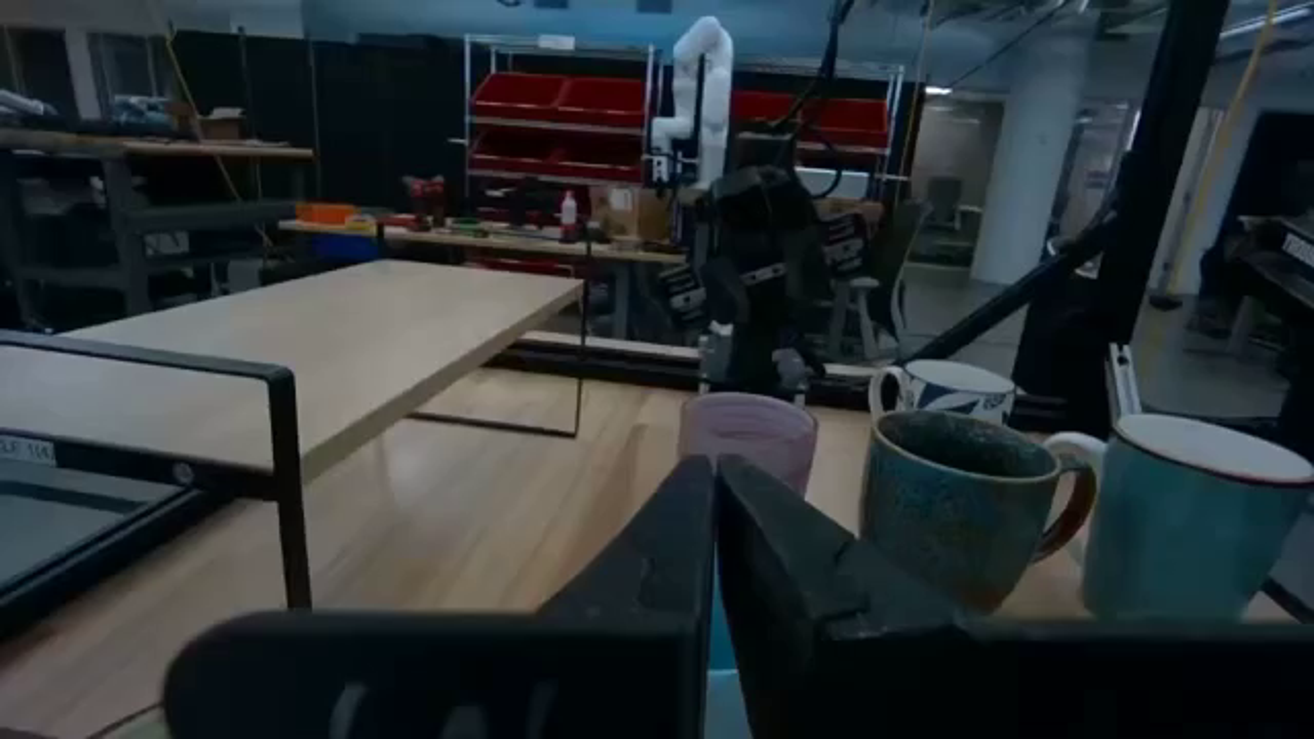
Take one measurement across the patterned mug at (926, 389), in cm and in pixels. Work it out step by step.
Actual size ≈ 10.9 cm
Edges: (869, 389), (1015, 391)
Size in pixels = √((1015 - 869)² + (391 - 389)²) = 146 px
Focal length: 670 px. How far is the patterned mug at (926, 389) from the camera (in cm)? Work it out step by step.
Distance = focal length × actual size / size in pixels = 670 × 10.9 / 146 = 50.0 cm
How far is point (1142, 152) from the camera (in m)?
0.639
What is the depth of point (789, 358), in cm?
74.8
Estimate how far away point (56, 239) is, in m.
3.176
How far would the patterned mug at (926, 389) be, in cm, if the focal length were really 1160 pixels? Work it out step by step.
Distance = focal length × actual size / size in pixels = 1160 × 10.9 / 146 = 86.6 cm
